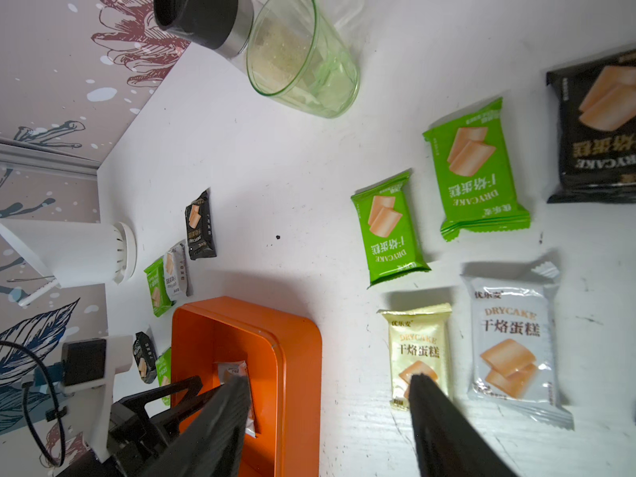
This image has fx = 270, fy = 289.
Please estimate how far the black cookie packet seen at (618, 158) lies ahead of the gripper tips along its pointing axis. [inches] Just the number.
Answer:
3.2
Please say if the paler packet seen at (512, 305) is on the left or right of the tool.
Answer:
right
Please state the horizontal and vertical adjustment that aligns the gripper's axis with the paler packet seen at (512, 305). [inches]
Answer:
4.6 right, then 0.9 down
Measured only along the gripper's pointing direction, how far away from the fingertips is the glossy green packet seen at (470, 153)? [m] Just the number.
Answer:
0.126
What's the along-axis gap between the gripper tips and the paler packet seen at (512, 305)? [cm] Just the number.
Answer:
7.0
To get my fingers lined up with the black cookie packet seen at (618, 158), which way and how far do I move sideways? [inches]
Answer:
6.1 right
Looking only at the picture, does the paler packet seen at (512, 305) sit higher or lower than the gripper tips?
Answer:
higher
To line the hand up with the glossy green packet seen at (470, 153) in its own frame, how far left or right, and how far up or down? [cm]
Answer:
9.7 right, then 5.3 up
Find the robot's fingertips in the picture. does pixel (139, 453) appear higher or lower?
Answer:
lower
